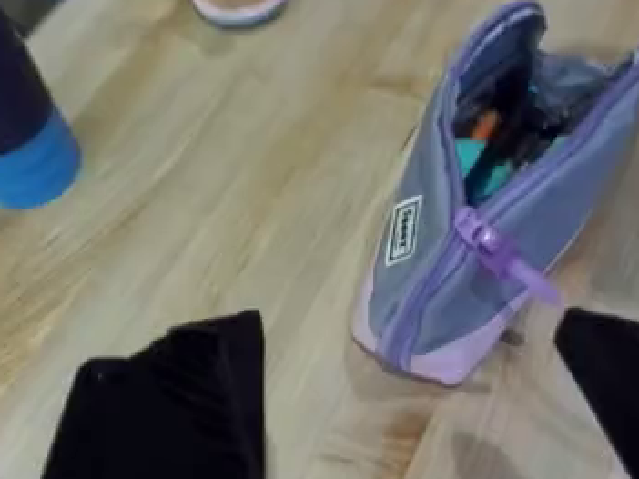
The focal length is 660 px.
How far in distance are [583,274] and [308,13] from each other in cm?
28.6

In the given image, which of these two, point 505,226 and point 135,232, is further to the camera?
point 135,232

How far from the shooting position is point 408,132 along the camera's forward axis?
0.474 meters

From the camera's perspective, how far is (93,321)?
0.402 meters

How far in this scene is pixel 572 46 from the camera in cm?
51.0

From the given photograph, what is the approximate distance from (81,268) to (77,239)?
0.023 m

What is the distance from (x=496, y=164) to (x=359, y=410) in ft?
0.544

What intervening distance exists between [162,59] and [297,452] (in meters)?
0.320

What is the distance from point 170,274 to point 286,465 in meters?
0.143

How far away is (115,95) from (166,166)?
0.269 feet

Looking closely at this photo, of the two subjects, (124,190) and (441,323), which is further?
(124,190)

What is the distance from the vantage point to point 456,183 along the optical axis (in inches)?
13.33

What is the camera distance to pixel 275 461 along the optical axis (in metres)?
0.356

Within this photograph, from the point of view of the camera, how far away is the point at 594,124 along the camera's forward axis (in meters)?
0.352

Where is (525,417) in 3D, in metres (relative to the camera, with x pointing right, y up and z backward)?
(0.112, -0.098, -0.369)

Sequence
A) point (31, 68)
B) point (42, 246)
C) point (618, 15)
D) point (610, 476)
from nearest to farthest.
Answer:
point (610, 476) < point (31, 68) < point (42, 246) < point (618, 15)

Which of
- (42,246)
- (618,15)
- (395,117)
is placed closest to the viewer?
(42,246)

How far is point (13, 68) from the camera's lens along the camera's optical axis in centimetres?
38.2

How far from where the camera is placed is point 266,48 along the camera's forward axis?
1.699 feet

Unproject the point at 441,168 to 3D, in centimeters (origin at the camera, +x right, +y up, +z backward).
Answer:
(6.1, 3.6, -34.6)

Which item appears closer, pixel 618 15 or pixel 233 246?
pixel 233 246

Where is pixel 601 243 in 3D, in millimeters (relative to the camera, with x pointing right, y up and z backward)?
(173, -3, -426)

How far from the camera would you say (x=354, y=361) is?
387 mm
